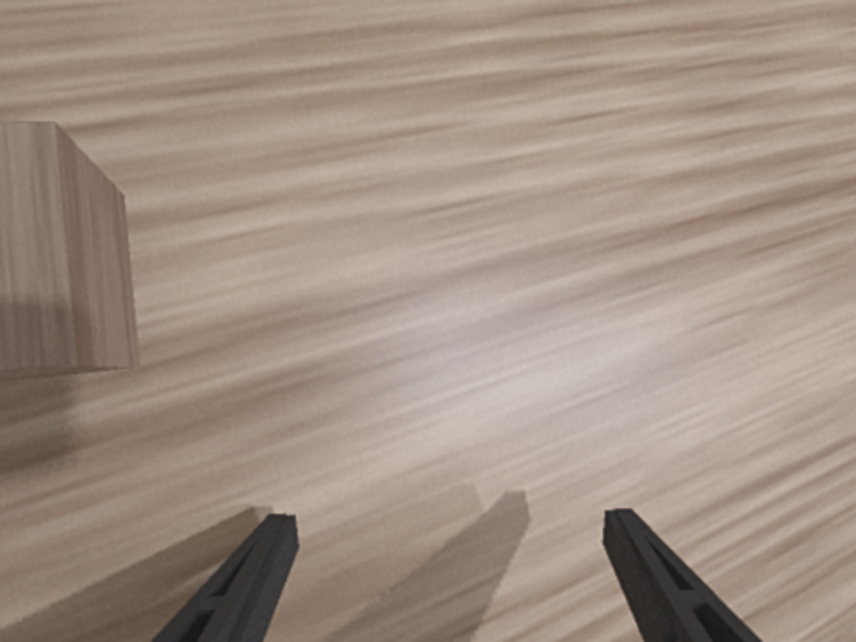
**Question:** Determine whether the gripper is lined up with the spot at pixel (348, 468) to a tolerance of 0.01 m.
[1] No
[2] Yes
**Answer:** 1

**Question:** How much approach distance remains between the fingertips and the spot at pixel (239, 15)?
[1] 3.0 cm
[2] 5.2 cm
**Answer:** 2

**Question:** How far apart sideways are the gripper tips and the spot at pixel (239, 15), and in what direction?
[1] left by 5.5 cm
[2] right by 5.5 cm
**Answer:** 1

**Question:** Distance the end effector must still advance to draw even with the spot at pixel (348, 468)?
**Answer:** 1.8 cm

